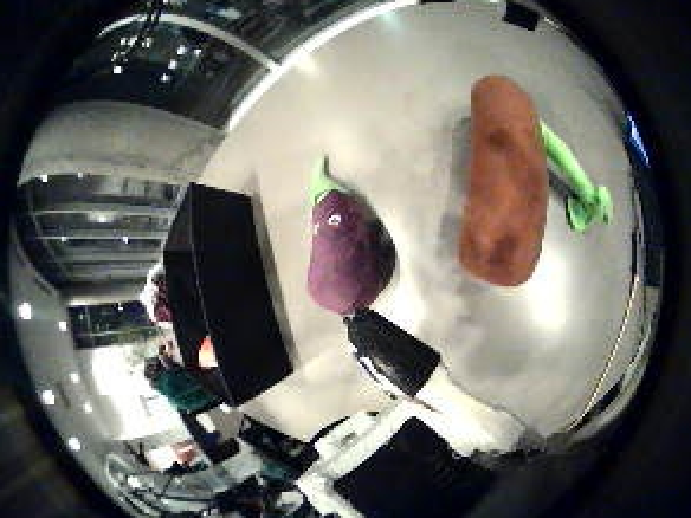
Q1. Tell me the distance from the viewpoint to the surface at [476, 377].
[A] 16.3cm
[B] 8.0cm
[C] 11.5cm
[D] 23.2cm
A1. A

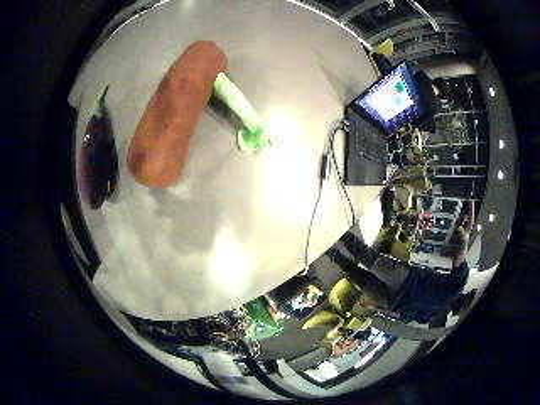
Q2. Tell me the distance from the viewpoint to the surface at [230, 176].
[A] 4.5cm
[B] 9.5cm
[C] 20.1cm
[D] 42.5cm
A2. C

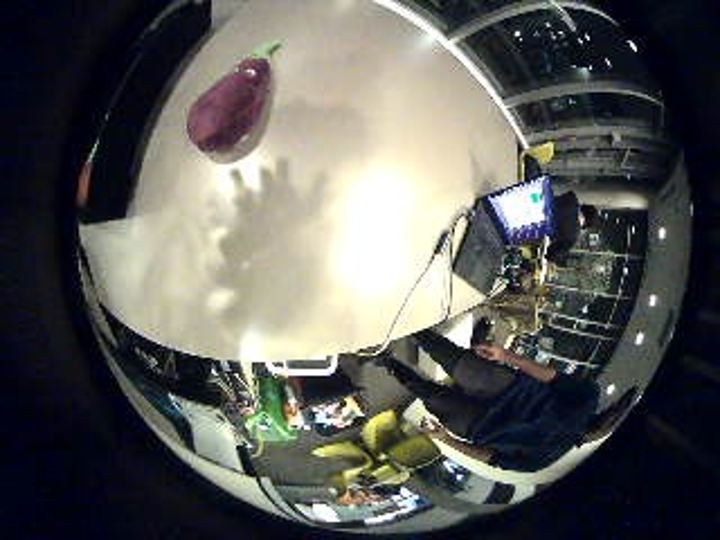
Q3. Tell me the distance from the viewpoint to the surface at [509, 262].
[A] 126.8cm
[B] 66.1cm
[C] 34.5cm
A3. B

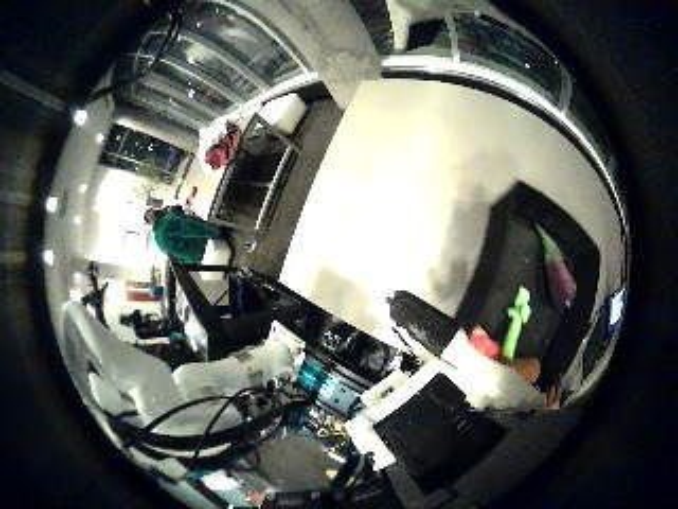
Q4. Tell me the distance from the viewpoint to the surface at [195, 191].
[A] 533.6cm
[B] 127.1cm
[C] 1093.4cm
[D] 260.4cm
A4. B

